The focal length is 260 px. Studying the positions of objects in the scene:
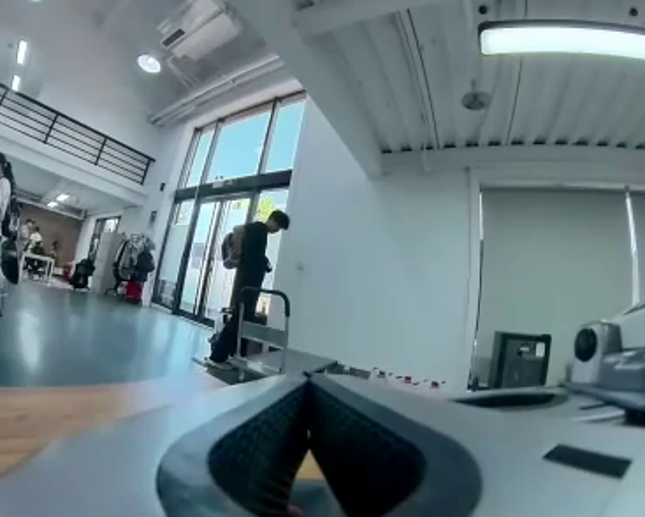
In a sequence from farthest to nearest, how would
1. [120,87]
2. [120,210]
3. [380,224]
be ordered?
1. [120,210]
2. [120,87]
3. [380,224]

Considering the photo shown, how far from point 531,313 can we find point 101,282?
7.80m

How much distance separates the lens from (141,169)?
5560 mm

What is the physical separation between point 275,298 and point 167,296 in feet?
10.14

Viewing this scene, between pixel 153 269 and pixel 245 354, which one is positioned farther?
pixel 153 269

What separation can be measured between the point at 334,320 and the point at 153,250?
4.45 meters

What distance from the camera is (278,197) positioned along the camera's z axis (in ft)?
13.59

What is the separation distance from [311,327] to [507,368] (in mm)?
2070

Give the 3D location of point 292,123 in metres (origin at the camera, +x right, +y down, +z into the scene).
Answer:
(-0.508, -2.366, 4.301)

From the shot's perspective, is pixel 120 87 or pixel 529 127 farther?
pixel 120 87

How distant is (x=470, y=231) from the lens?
2573 mm

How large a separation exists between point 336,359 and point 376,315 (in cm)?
68.9

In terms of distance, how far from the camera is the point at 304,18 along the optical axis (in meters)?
1.29

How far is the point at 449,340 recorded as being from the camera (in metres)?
2.48

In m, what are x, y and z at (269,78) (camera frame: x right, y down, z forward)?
(-0.961, -3.394, 4.301)

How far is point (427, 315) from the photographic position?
261.6cm

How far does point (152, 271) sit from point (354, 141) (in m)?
5.11

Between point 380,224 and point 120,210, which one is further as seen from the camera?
point 120,210

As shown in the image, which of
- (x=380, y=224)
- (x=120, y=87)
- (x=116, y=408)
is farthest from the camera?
(x=120, y=87)

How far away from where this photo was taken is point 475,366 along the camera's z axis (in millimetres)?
2427

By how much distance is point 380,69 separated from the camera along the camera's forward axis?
177.3cm

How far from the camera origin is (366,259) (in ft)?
9.90

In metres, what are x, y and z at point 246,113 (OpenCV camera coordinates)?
(-1.552, -3.022, 4.921)
